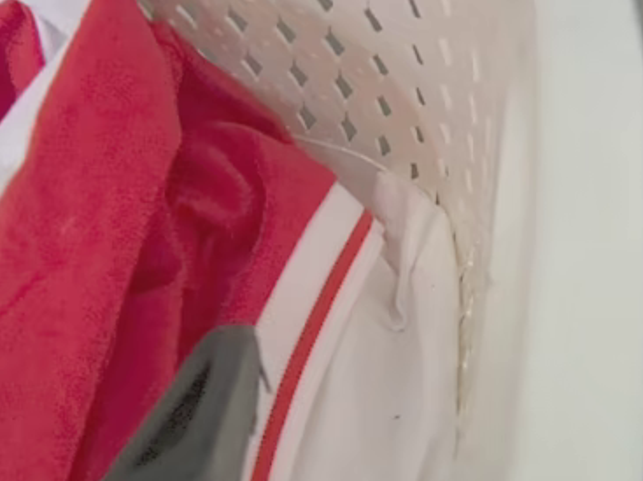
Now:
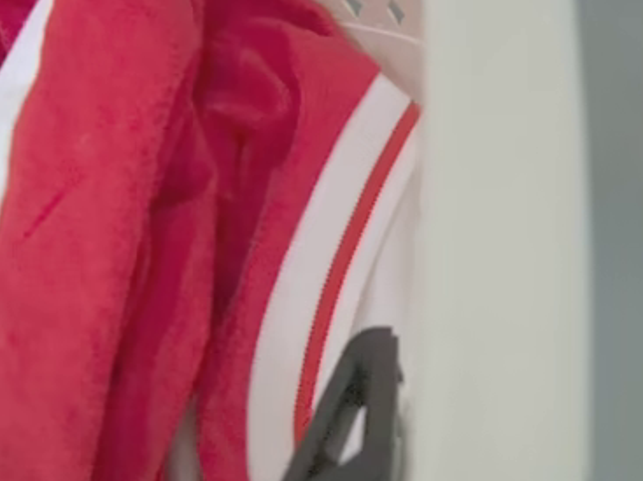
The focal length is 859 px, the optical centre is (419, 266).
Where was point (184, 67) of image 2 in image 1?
moved
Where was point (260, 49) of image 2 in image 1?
moved
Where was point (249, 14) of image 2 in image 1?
moved
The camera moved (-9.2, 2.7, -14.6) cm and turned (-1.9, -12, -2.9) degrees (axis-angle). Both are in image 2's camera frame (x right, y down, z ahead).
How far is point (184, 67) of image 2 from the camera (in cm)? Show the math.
Same point in image 1: it moved, so can't triangulate
Depth by eye ≈ 16.6 cm
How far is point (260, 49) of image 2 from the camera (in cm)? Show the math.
Same point in image 1: it moved, so can't triangulate
Depth by eye ≈ 18.2 cm
